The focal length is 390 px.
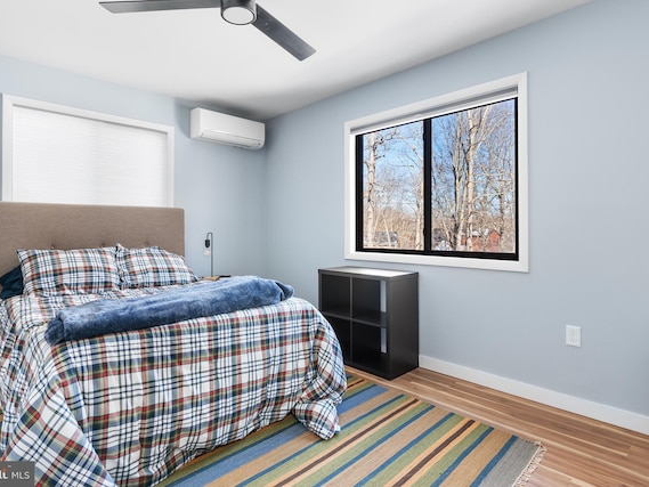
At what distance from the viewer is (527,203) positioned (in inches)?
95.6

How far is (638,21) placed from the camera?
79.9 inches

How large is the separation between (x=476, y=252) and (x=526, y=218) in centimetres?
46

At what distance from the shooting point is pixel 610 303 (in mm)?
2122

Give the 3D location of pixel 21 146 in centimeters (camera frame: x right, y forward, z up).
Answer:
(-232, 291, 74)

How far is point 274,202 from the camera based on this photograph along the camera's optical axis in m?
4.30

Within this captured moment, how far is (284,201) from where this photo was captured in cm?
416

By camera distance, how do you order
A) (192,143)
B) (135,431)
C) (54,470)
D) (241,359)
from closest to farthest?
(54,470) → (135,431) → (241,359) → (192,143)

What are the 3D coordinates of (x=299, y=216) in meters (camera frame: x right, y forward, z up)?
(-0.26, 4.00, 0.28)

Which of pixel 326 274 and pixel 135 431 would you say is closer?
pixel 135 431

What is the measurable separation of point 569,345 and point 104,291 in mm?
3030

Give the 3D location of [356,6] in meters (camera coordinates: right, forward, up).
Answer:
(0.18, 2.19, 1.35)

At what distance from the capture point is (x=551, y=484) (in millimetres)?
1609

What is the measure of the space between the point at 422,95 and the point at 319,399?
7.51ft

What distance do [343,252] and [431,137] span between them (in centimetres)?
124

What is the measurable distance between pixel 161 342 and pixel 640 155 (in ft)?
8.29

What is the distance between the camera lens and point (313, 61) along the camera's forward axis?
2902 millimetres

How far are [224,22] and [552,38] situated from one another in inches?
78.1

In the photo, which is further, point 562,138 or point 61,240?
point 61,240

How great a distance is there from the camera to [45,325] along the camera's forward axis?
1.69 meters

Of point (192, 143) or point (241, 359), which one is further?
point (192, 143)

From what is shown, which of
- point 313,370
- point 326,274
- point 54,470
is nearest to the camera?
point 54,470

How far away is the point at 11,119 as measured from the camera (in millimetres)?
2817
